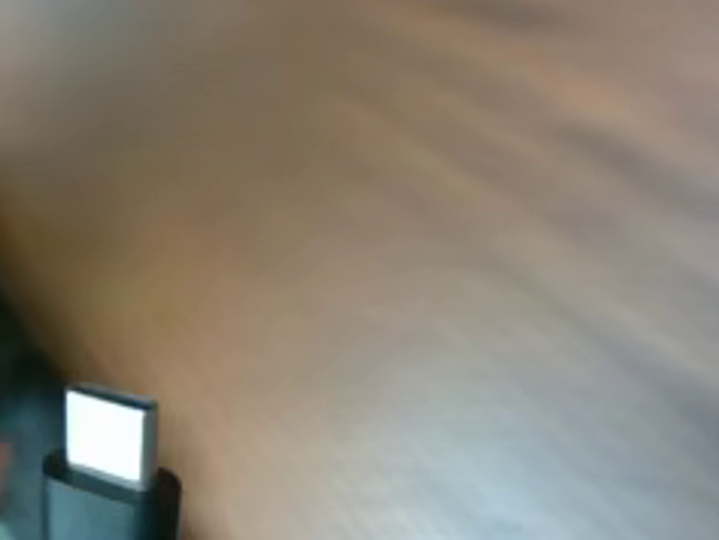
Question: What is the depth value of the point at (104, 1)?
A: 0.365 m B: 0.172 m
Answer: A

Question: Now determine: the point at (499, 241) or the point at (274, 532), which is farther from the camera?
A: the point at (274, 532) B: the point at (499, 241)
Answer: A

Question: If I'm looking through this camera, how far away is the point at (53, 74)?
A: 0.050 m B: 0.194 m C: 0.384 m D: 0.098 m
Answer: C

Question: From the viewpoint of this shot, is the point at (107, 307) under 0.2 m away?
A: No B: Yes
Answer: A

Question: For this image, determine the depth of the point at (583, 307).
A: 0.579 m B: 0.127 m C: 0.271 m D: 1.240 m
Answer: C

